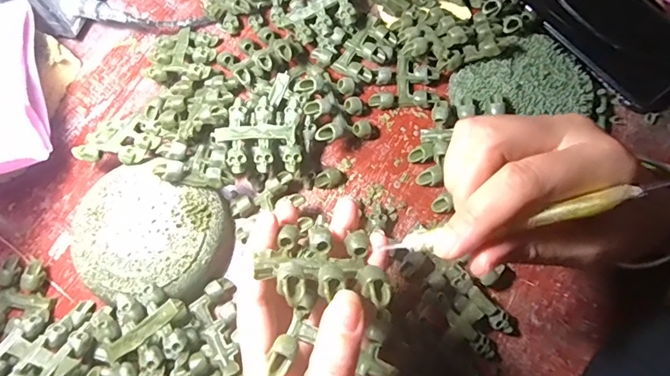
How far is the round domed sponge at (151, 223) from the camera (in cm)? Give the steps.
Edges: (69, 231), (233, 231)
True size ~ 11.8 cm
Apparent size = 233 - 69 = 164 px
Focal length ~ 450 px
Distance from the camera = focal length * true size / apparent size = 450 * 11.8 / 164 = 32.4 cm
